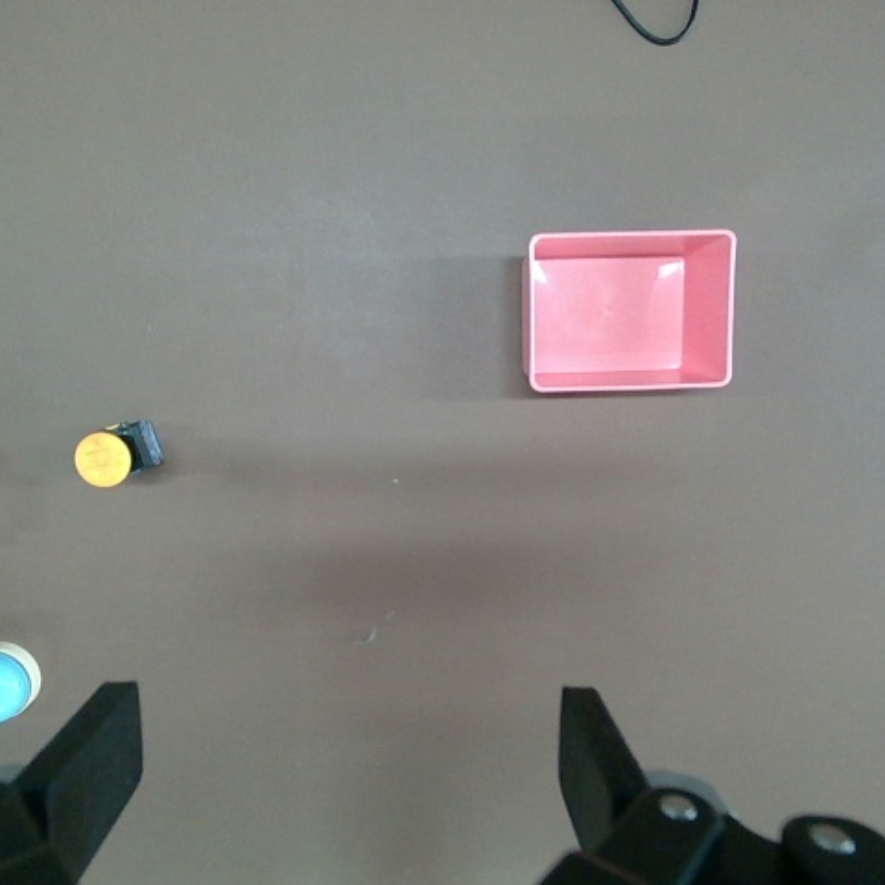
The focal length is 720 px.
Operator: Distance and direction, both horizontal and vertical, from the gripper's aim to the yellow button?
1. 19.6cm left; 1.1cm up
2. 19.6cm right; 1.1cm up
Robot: 1. 19.6cm left; 1.1cm up
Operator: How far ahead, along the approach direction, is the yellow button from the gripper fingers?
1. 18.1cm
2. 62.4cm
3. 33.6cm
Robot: 3. 33.6cm
